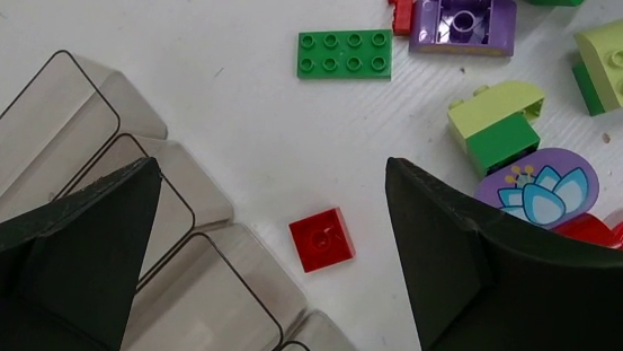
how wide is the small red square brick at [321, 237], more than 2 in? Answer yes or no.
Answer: No
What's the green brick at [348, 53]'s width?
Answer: About 1.3 in
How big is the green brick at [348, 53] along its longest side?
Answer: About 2.5 in
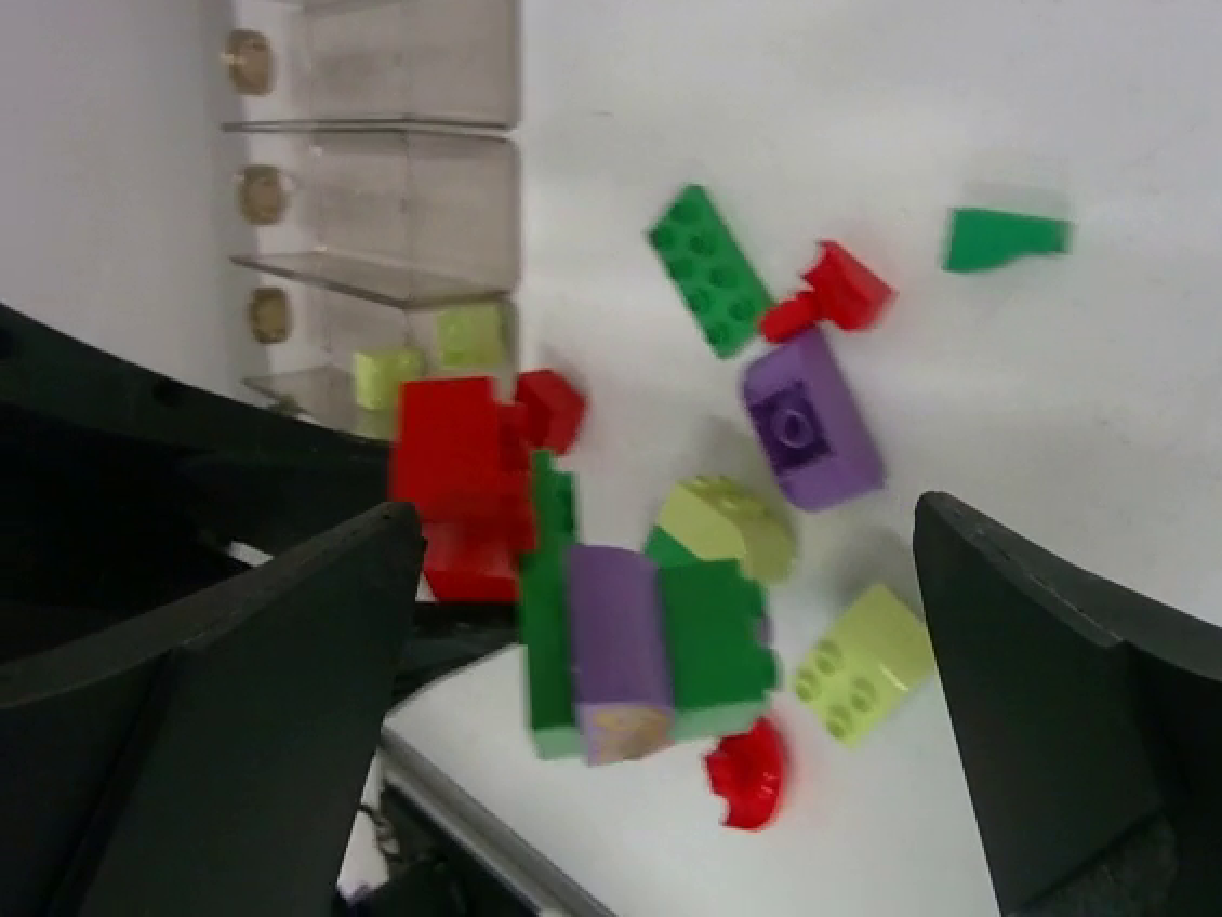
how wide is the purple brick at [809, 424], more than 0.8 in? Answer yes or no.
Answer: Yes
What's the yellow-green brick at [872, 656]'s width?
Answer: About 1.2 in
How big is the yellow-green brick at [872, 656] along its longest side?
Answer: About 1.9 in
